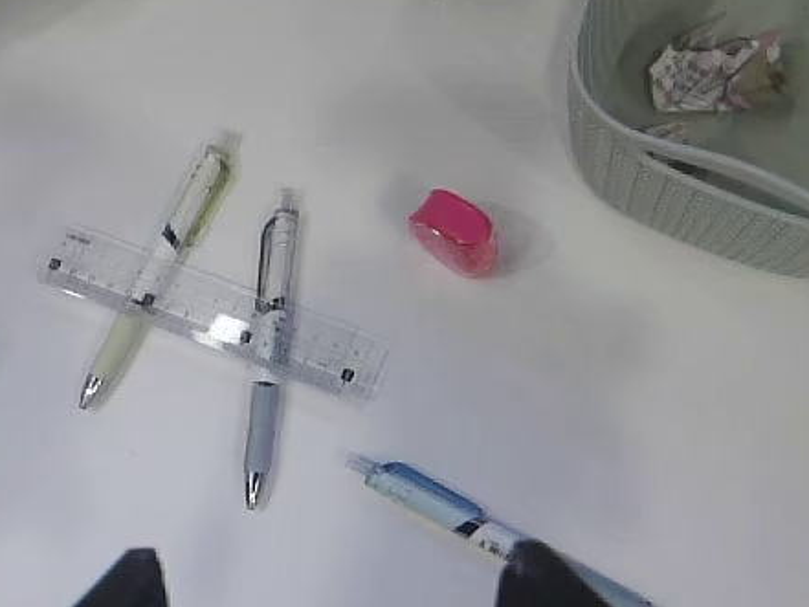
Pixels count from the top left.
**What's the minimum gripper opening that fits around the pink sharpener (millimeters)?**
38 millimetres

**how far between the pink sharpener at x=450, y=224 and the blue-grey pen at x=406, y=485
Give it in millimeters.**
110 millimetres

